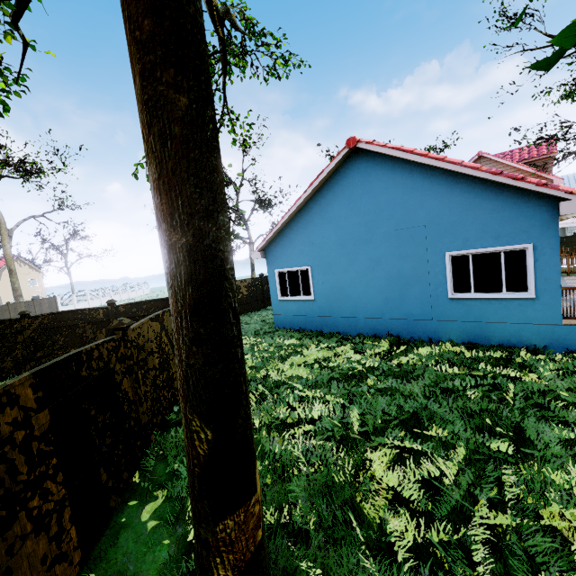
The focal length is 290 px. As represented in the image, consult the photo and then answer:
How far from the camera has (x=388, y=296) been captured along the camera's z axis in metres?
9.99

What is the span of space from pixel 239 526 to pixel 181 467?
3460 mm

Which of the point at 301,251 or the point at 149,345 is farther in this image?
the point at 301,251

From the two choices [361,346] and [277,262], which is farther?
[277,262]

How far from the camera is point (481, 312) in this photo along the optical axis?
8297 mm

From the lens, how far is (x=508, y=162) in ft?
68.6

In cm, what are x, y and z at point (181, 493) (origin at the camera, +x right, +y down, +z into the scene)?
(-158, 304, 425)

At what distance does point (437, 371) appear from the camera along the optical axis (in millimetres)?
7406

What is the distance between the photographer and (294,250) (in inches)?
485

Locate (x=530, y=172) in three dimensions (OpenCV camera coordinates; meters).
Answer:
(17.23, -8.21, 20.45)

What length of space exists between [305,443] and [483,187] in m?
7.93

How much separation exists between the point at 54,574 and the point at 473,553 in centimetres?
429

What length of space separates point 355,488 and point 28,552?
3.43m

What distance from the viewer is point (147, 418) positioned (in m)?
5.41

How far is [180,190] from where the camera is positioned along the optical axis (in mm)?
1610

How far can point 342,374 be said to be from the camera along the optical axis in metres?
7.78

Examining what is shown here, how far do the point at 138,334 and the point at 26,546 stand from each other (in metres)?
3.23

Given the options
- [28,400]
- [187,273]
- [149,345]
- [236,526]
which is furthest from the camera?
[149,345]

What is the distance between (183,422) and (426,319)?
29.4 ft

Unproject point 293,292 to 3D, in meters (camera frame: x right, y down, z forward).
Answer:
(0.26, 0.22, 12.73)

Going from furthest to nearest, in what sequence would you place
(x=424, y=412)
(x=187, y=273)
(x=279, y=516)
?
1. (x=424, y=412)
2. (x=279, y=516)
3. (x=187, y=273)

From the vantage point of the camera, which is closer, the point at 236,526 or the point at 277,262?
the point at 236,526

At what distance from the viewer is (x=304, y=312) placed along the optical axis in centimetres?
1248
